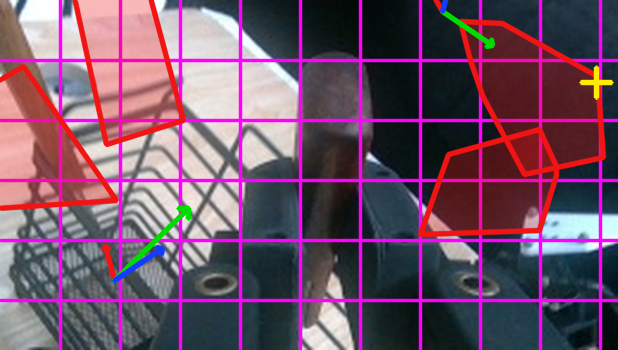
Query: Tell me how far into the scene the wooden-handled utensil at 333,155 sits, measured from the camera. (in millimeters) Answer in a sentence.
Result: The camera is 87mm from the wooden-handled utensil at 333,155.
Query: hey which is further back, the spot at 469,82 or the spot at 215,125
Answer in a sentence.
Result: The spot at 469,82 is farther.
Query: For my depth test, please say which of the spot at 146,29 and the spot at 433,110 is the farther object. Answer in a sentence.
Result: My answer is the spot at 433,110.
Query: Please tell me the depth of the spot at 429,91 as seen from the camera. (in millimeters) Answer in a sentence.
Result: That's 1342mm.
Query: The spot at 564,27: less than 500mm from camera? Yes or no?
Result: No
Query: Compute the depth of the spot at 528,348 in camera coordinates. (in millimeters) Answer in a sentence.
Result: That's 61mm.
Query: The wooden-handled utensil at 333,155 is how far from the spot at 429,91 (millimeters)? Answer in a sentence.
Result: It's about 1306mm.
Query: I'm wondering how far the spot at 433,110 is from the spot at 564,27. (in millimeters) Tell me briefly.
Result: Around 335mm, point to point.
